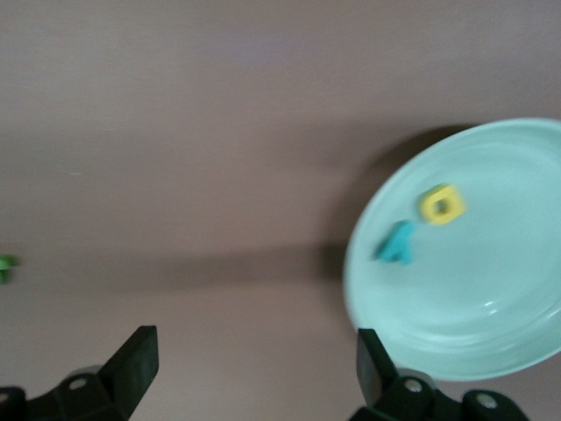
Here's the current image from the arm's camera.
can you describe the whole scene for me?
a pale mint-coloured round dish sits on a plain brownish-grey surface at the right, with a small yellow piece and a small blue piece in it that look like toy letters. a bit of something green shows at the left edge. two black gripper fingers reach in from the bottom, and the picture is a little blurry.
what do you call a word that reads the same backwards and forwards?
a palindrome
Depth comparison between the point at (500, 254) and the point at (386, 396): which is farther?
The point at (500, 254)
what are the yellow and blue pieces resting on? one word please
plate
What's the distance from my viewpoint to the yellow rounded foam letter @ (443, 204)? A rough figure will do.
9 in
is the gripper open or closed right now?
open, jaws wide apart
